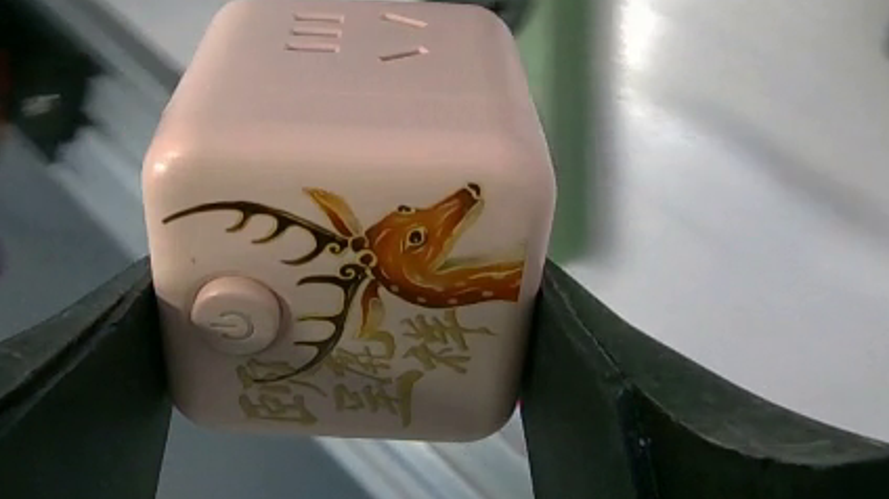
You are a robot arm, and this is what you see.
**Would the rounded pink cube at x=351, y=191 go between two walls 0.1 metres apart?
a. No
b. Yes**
b

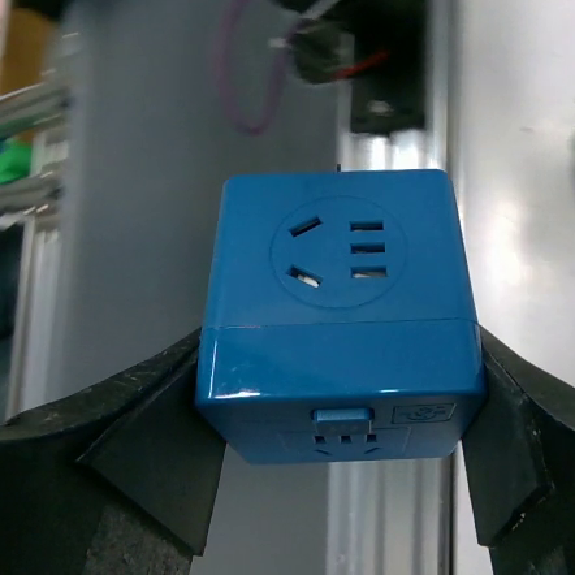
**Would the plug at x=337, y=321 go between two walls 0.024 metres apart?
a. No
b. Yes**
a

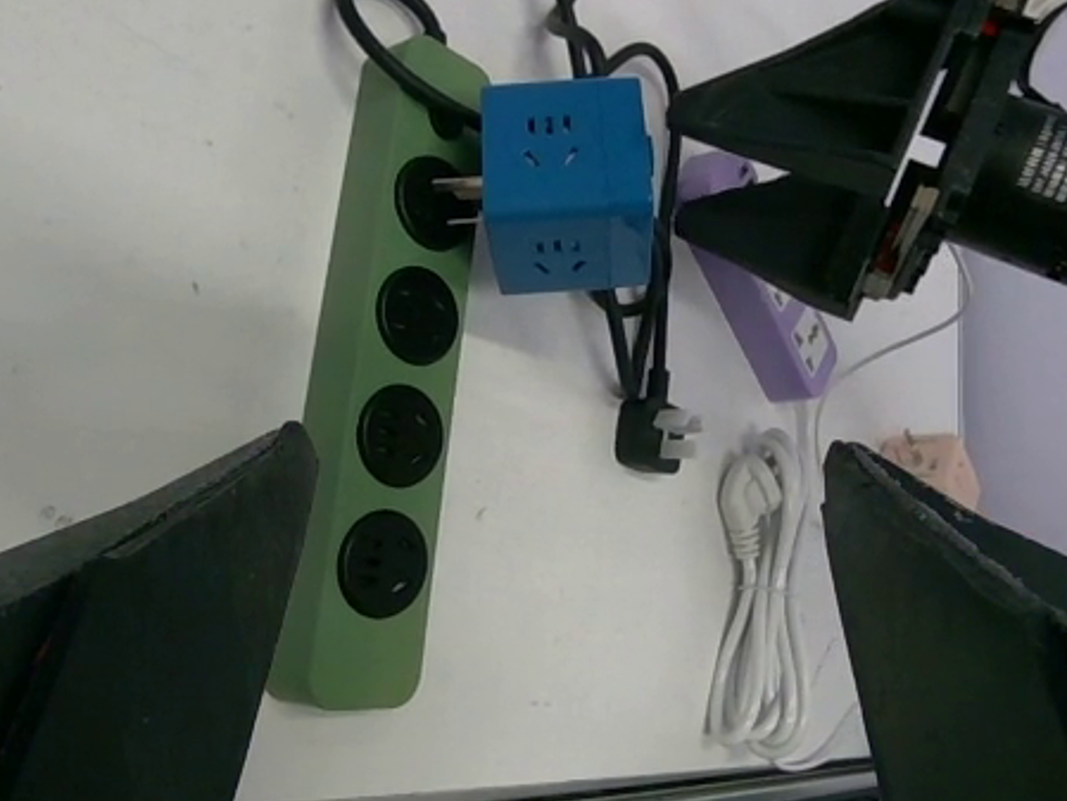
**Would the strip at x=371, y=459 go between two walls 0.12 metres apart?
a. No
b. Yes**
b

